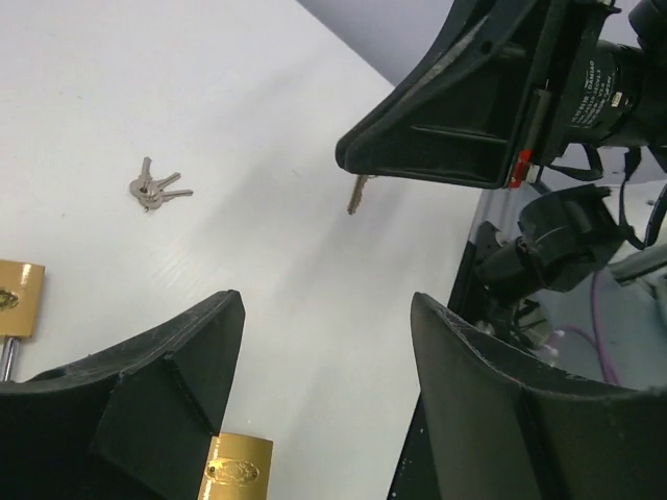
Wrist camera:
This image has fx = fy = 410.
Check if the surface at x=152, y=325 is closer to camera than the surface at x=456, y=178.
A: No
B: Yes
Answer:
A
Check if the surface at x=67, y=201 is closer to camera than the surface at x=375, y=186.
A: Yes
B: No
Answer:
A
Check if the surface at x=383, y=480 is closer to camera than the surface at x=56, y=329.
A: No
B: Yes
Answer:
A
